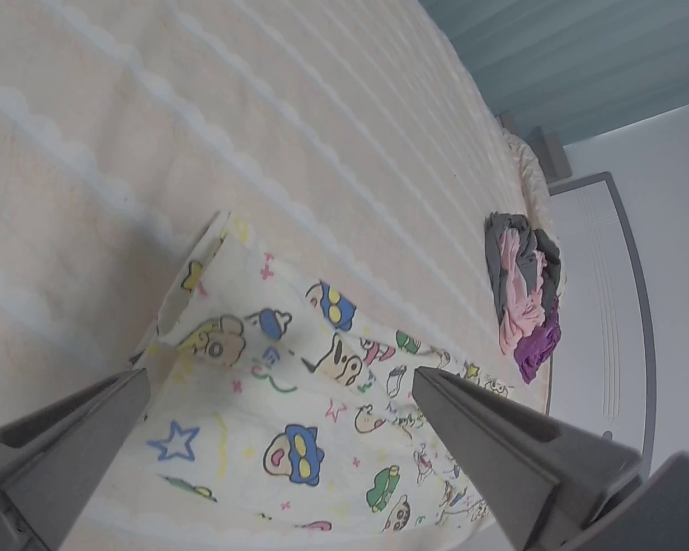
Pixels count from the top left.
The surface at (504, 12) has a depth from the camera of 91.2 cm.
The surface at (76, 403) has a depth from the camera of 5.1 cm.
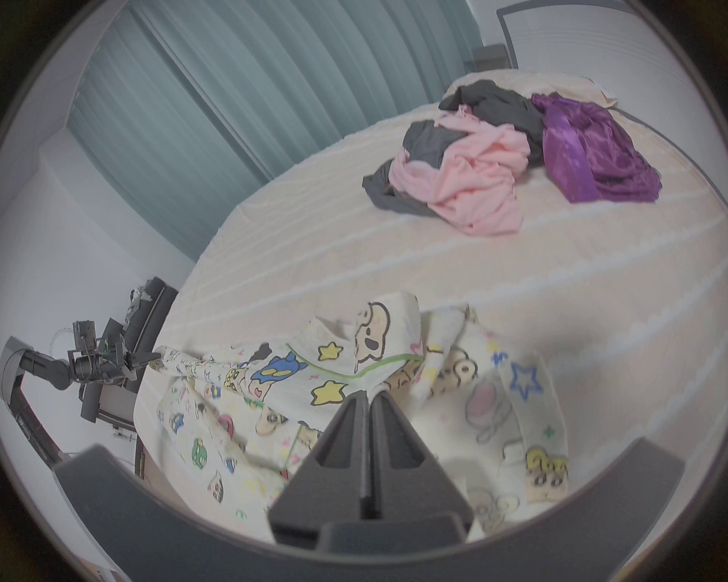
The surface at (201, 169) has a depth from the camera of 114.1 cm.
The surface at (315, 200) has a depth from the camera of 47.5 cm.
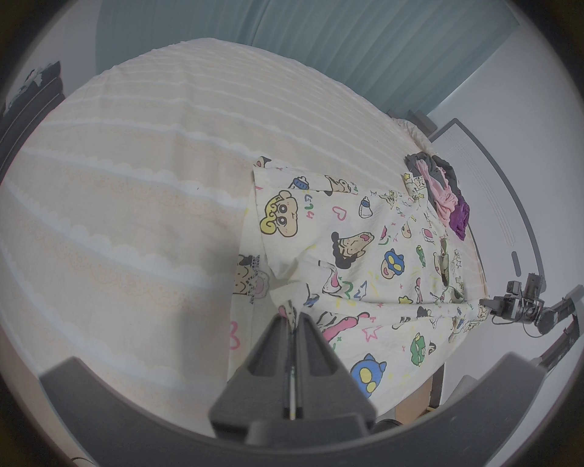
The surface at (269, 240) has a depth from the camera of 14.1 cm.
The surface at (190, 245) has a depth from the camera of 11.3 cm.
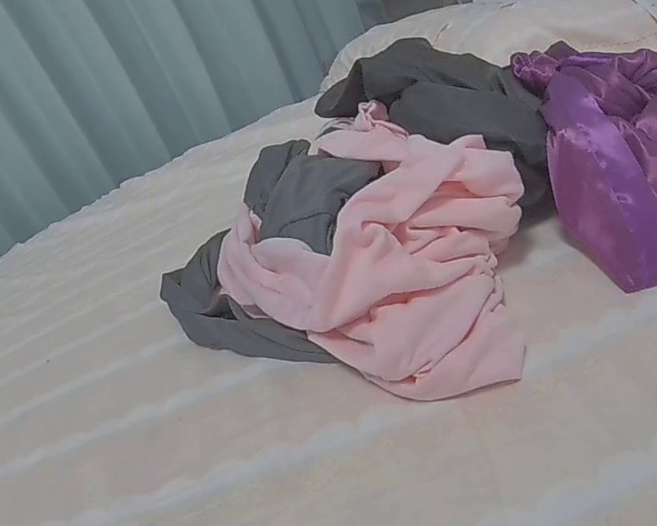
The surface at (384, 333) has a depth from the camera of 21.9 cm.
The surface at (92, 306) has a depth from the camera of 45.4 cm.
